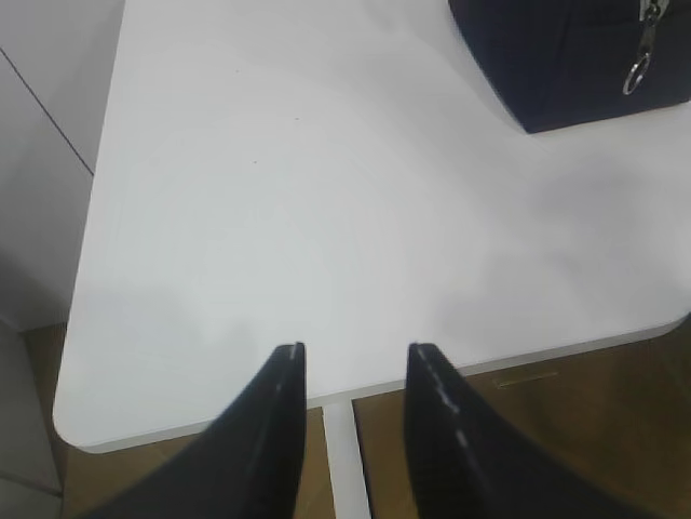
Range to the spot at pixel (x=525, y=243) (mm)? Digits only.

376

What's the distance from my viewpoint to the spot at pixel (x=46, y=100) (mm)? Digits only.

828

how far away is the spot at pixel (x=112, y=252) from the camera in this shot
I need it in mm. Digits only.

418

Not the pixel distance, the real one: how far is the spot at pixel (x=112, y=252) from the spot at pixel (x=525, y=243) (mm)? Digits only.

312

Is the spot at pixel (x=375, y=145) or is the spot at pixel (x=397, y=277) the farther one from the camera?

spot at pixel (x=375, y=145)

